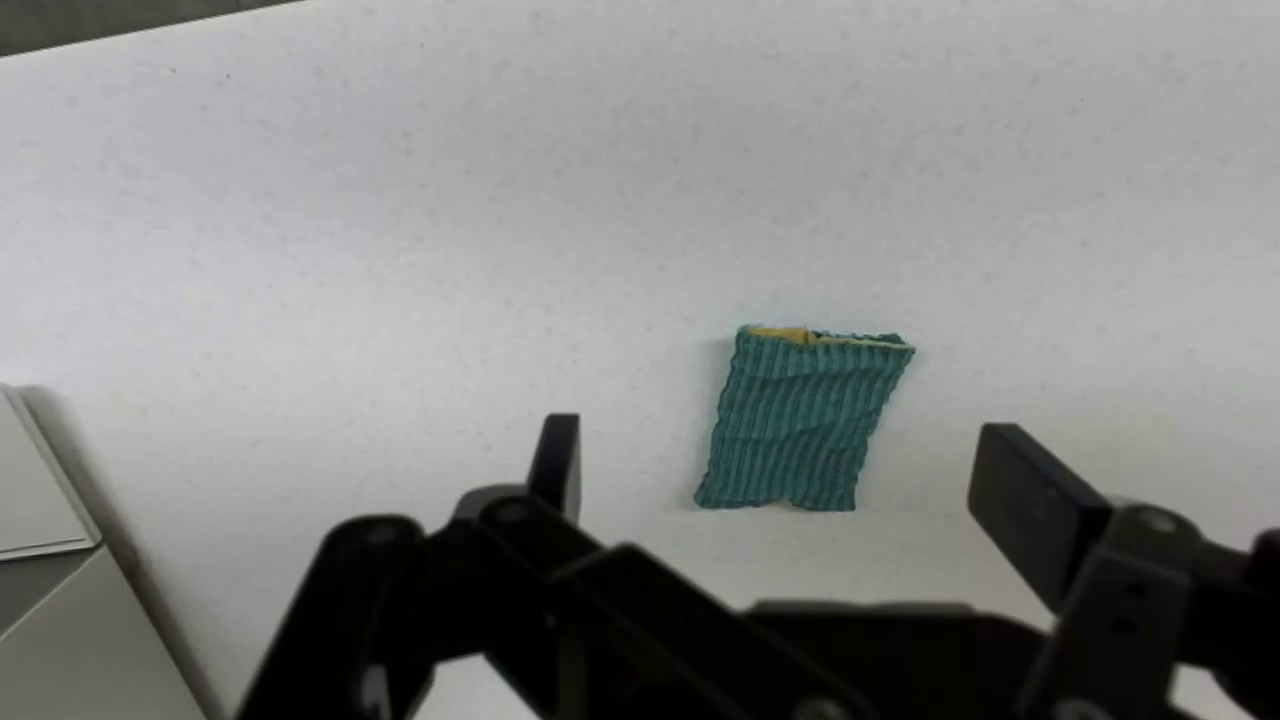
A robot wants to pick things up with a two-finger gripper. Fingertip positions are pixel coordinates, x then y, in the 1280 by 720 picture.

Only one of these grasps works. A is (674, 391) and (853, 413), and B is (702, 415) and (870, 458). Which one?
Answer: B

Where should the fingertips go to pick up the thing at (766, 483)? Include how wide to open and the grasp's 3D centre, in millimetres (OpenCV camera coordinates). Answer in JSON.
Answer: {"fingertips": [[703, 405], [878, 433]], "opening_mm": 90, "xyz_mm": [74, 28, 370]}

